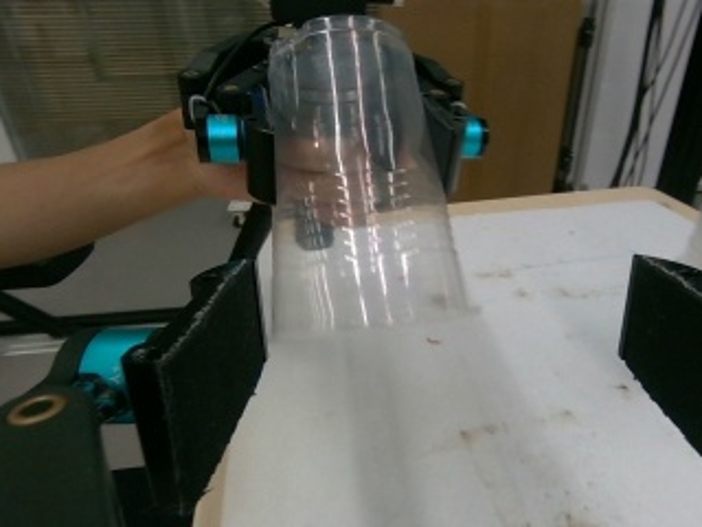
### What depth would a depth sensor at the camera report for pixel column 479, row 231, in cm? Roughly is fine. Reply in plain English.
Maybe 53 cm.

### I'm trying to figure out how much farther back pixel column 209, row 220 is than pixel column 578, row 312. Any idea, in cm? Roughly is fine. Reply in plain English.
By about 207 cm.

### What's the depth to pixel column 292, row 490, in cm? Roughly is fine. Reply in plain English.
Estimated at 26 cm.

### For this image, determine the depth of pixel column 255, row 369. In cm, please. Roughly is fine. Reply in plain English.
I'd say 10 cm.

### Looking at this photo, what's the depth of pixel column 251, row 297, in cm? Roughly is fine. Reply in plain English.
Somewhere near 10 cm.

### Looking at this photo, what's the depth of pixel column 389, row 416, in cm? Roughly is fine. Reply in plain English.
The camera is 30 cm from pixel column 389, row 416.

